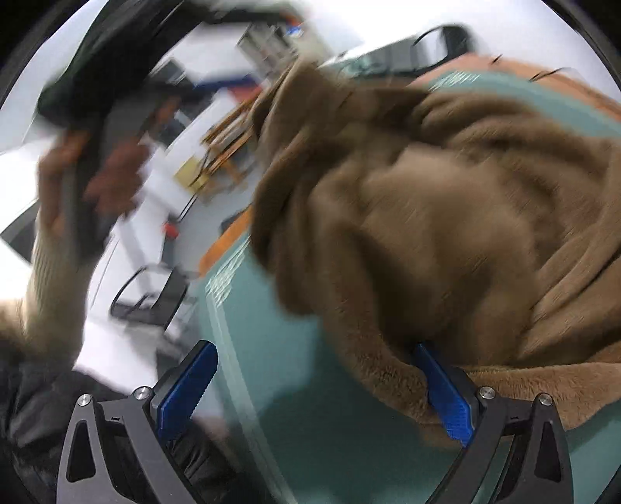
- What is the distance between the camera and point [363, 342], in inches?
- 3 inches
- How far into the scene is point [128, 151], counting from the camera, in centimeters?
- 12 centimeters
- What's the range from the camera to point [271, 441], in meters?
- 0.16 meters
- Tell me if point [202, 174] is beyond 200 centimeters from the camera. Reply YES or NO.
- YES
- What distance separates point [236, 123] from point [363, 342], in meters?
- 3.73 meters
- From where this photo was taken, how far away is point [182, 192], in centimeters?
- 321 centimeters
